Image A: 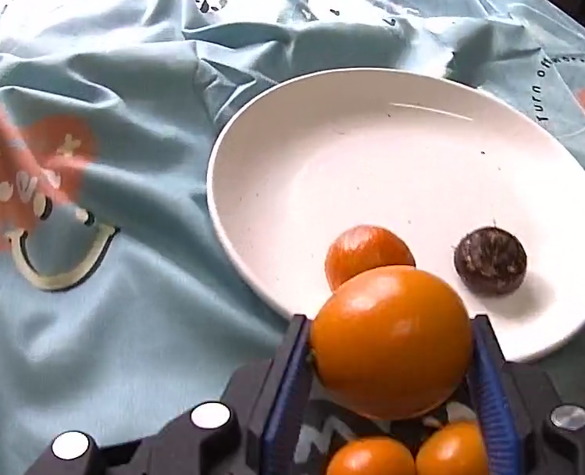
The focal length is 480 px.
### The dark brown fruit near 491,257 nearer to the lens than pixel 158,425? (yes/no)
No

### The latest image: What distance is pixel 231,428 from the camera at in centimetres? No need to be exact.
Approx. 8 centimeters

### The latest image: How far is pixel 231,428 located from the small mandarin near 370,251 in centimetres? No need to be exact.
Approx. 15 centimeters

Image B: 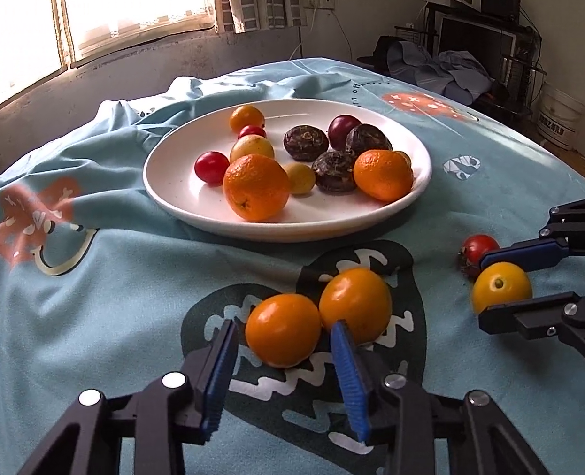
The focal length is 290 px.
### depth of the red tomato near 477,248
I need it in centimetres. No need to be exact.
Approx. 16 centimeters

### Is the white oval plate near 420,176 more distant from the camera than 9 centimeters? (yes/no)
Yes

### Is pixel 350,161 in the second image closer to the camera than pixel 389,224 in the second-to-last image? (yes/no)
Yes

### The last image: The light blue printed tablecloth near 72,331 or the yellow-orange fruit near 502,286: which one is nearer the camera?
The yellow-orange fruit

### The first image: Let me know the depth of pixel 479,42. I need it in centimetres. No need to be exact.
Approx. 42 centimeters

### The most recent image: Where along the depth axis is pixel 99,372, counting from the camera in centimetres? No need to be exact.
Approx. 12 centimeters

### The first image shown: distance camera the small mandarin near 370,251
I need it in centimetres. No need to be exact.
Approx. 22 centimeters

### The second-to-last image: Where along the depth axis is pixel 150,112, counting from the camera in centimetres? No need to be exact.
Approx. 33 centimeters

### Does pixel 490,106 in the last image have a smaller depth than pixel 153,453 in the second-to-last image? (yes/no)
No

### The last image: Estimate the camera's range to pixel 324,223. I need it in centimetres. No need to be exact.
Approx. 16 centimeters

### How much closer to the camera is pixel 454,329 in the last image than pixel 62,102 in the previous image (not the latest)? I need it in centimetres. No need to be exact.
16 centimeters

